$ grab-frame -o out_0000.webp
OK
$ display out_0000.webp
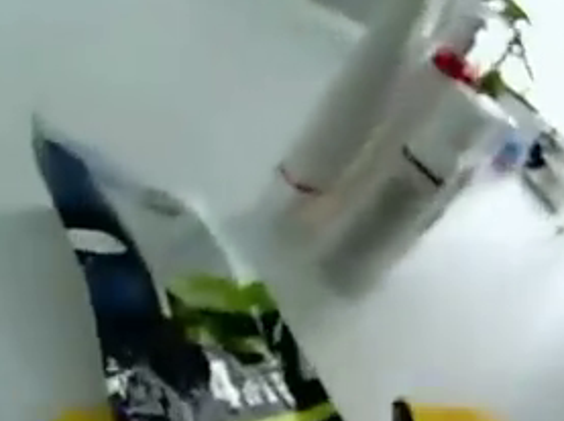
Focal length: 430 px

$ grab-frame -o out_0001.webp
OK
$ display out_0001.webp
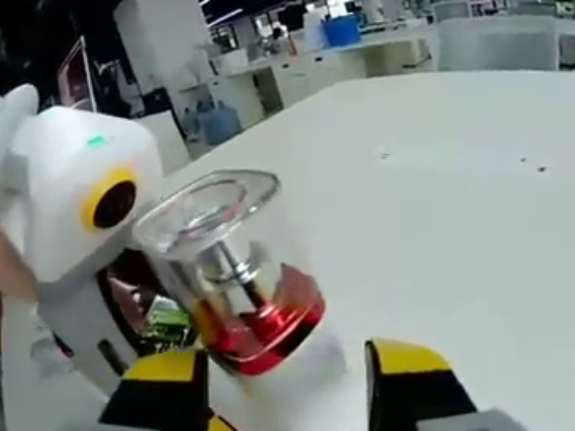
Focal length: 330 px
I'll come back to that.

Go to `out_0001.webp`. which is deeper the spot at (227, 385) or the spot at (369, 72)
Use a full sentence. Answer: Looking at the spot at (227, 385) and the spot at (369, 72), the one further back is the spot at (369, 72).
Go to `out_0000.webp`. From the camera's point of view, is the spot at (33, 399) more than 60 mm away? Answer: Yes
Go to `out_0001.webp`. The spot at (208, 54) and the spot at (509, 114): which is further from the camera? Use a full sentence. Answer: Measured from the camera, the farther of the spot at (208, 54) and the spot at (509, 114) is the spot at (208, 54).
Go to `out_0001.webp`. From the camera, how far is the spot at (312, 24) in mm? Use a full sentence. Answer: From where the picture was taken, the spot at (312, 24) is about 2550 mm away.
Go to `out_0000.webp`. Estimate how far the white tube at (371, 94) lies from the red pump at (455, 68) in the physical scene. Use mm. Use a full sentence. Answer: Going straight from the red pump at (455, 68) to the white tube at (371, 94) covers 65 mm.
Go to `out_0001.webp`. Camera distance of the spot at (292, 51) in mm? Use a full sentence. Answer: The distance from the camera to the spot at (292, 51) is 2887 mm.
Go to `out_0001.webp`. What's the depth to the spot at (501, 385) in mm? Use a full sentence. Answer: Seen from the camera, the spot at (501, 385) lies at a depth of 152 mm.
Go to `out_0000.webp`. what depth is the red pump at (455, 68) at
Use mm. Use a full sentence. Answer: The camera depth at the red pump at (455, 68) is 216 mm.
